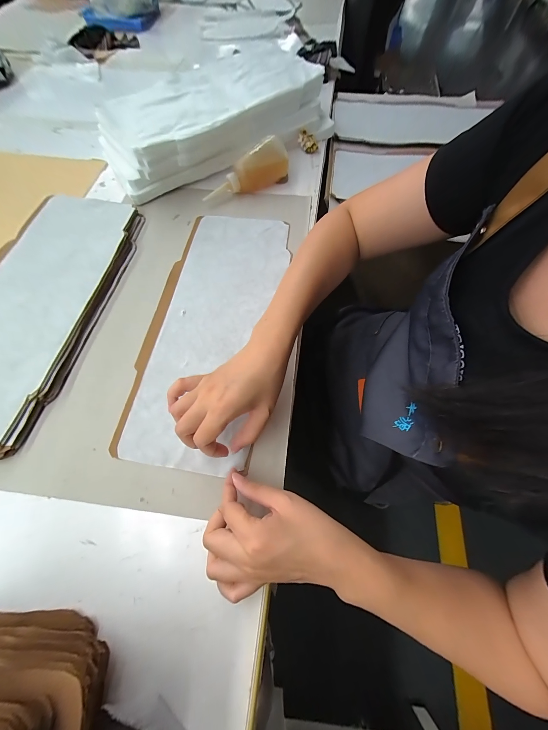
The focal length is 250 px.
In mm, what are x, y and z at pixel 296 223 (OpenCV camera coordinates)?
(41, -257, 452)

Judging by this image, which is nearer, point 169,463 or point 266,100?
point 169,463

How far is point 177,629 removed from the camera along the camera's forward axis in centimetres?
23.9

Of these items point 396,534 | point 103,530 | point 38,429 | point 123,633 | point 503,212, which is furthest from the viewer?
point 396,534

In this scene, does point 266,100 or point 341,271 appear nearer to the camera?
point 341,271

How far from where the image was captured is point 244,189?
47.8 centimetres

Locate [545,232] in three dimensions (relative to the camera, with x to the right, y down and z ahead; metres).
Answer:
(0.194, -0.095, 0.179)

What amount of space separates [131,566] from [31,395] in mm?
239

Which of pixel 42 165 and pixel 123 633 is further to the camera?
pixel 42 165

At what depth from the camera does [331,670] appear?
0.775 meters

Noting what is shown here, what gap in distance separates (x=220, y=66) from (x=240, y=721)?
3.141ft

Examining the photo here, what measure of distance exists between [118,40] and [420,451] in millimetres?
1325

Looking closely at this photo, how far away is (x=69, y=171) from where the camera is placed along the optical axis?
524 mm

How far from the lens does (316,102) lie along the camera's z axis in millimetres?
547

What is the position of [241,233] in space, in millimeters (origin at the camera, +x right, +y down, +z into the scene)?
(-57, -231, 439)

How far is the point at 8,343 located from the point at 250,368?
352 mm

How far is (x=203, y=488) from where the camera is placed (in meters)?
0.285

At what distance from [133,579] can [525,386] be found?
382 millimetres

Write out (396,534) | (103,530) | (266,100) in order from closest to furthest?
1. (103,530)
2. (396,534)
3. (266,100)

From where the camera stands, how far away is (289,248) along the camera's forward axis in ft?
1.429

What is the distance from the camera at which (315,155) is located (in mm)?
543

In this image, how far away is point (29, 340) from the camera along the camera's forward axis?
34.4 cm

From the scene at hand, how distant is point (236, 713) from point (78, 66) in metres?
1.284
